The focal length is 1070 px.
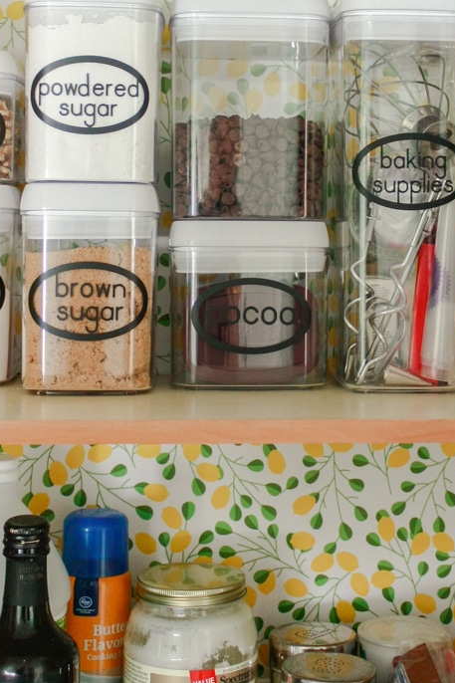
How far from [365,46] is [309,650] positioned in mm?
616

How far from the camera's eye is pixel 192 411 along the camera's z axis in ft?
3.03

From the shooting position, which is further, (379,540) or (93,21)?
(379,540)

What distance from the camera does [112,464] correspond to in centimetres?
123

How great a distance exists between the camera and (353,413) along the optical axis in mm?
924

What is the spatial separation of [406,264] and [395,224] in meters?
0.04

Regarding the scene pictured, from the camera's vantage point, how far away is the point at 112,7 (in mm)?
981

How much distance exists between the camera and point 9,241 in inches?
41.2

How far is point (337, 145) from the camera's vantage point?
1.06 metres

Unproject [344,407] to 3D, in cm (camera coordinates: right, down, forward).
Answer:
(10, 6, 95)

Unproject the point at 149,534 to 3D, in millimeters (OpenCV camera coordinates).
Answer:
(-88, 215, 1245)

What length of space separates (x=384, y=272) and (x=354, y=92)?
18 cm

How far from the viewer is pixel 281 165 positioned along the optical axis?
102 centimetres

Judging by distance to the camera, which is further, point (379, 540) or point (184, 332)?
point (379, 540)

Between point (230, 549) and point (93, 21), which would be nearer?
point (93, 21)

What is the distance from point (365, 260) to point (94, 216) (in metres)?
0.27

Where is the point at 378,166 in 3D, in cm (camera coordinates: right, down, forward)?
(15, -17, 102)

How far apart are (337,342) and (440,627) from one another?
349mm

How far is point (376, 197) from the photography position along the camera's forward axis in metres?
1.02

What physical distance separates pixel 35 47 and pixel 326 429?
450mm

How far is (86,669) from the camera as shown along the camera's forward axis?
113 cm
